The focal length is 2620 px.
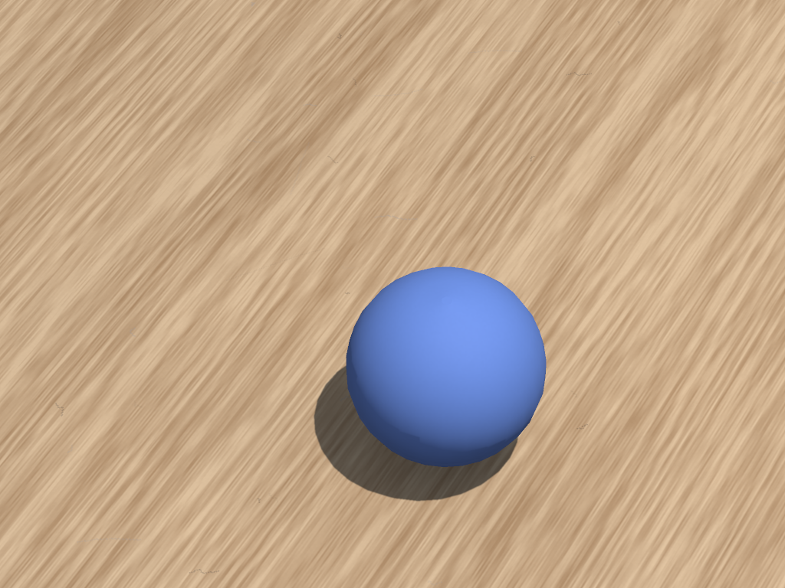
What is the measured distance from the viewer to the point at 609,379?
25.35 inches

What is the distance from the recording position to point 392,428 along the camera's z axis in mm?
602

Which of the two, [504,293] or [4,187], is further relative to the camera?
[4,187]

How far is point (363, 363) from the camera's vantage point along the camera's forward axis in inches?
23.73

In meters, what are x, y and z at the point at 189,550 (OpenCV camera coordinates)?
(-0.047, 0.060, 0.611)

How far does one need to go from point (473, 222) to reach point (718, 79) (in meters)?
0.086

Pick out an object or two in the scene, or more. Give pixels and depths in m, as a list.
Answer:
- ball (445, 367): 0.593 m

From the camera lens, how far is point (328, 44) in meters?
0.723

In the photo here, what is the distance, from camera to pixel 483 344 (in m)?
0.595

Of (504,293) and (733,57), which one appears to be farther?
(733,57)

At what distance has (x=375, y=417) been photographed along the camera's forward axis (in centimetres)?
60.4

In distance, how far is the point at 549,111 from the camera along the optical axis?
0.706 m

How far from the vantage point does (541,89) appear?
0.711m

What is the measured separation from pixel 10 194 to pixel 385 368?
0.140 metres

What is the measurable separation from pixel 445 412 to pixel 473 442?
0.012m

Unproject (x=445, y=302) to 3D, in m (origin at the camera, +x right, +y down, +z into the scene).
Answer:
(0.012, 0.002, 0.598)

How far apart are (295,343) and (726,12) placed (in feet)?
0.551

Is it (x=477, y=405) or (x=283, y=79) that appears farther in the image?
(x=283, y=79)
